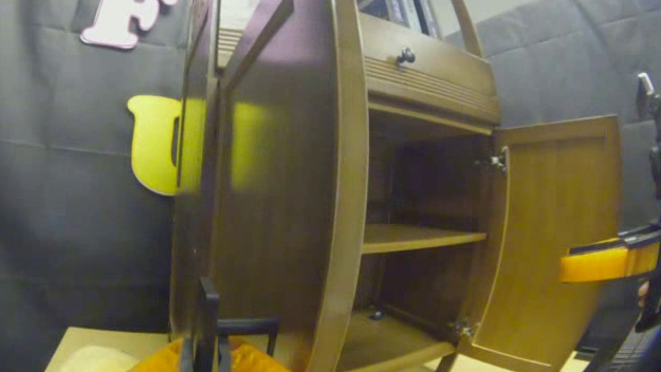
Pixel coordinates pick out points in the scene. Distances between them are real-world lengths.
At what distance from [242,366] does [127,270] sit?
100.1 centimetres

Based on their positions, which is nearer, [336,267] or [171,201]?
[336,267]

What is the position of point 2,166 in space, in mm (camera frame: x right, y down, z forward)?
(-896, -54, 612)

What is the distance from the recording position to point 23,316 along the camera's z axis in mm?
636

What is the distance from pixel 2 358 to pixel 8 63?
112.5 centimetres

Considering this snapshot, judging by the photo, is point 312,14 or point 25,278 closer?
point 312,14

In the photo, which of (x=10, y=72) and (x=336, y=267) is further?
(x=10, y=72)

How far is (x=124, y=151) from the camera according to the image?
888 millimetres

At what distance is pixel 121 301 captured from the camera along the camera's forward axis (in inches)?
34.09

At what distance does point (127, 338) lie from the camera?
2.321 ft

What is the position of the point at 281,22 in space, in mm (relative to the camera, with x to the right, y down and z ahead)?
(-27, -140, 229)

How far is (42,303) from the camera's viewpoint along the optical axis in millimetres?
687

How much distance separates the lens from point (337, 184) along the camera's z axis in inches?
6.19

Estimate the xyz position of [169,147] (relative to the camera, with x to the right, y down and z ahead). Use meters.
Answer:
(-0.505, -0.141, 0.979)

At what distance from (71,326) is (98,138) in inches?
27.78

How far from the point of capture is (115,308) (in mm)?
852

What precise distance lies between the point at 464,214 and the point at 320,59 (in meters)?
0.690

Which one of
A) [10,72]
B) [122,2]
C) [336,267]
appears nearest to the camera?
[336,267]

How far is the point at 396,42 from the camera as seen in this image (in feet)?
1.780

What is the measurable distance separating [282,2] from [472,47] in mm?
715

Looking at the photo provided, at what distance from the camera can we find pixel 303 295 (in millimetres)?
171

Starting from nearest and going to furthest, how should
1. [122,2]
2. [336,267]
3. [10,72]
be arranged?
[336,267]
[10,72]
[122,2]

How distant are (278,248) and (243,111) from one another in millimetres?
169
